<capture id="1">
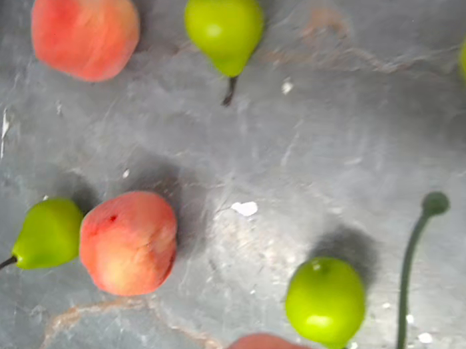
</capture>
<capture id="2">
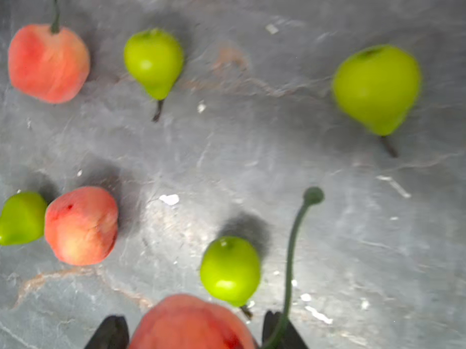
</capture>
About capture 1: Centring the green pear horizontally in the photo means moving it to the right.
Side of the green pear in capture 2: left.
